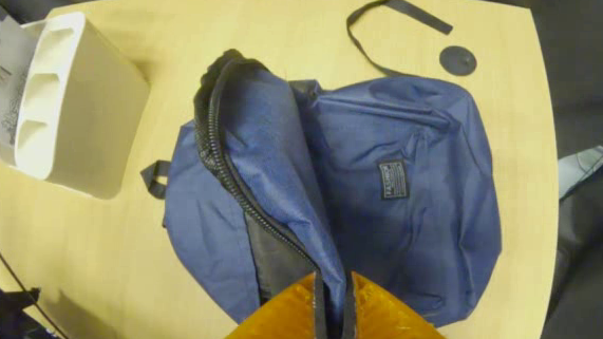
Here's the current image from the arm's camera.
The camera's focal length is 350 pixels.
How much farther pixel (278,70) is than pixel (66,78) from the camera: 6 inches.
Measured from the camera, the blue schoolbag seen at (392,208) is 14 inches away.
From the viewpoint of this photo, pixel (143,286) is 17 inches away.
